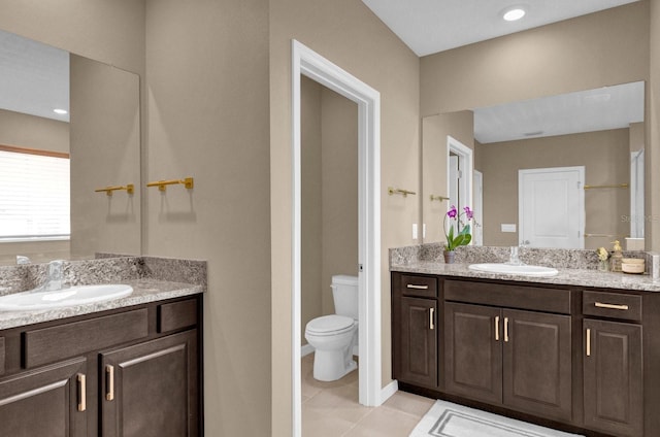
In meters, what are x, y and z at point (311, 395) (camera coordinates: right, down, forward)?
(-0.13, 1.26, 2.74)

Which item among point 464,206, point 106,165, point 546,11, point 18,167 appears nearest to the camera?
point 18,167

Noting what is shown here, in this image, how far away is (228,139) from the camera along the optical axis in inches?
74.4

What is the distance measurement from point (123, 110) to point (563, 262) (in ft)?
9.74

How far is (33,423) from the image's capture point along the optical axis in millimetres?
1383

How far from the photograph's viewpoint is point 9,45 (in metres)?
1.72

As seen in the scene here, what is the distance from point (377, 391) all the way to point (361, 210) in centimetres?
122

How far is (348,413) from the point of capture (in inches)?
97.5

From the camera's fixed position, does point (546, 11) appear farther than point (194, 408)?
Yes

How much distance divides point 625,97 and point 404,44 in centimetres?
153

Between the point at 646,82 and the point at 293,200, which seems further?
the point at 646,82

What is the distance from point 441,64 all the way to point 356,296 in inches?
80.7

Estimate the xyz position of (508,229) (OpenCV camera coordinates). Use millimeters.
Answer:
(1346, 81, 2895)

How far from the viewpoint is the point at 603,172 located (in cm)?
252

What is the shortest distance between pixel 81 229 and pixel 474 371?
246 centimetres

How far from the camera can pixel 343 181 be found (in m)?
3.60

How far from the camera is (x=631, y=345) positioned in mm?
2018

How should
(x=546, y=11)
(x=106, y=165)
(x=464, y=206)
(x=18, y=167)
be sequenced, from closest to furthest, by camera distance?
(x=18, y=167) → (x=106, y=165) → (x=546, y=11) → (x=464, y=206)

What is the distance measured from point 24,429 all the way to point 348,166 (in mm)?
2827

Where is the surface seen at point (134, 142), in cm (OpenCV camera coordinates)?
(-112, -43, 221)

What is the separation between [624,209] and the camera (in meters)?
2.45

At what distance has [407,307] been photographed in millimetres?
2742
